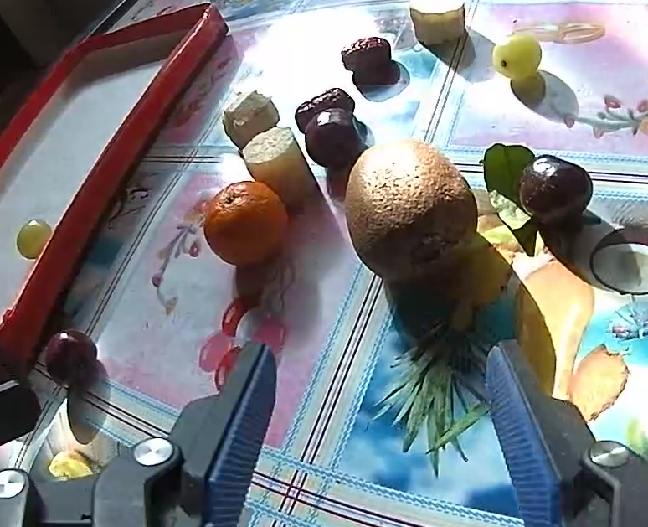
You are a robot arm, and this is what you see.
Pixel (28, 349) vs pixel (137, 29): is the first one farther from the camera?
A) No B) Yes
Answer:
A)
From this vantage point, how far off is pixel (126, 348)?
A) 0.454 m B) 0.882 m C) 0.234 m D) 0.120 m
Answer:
C)
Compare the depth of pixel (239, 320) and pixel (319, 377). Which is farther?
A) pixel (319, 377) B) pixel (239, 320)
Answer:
B)
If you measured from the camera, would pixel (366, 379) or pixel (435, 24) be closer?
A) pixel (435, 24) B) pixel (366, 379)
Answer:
B)
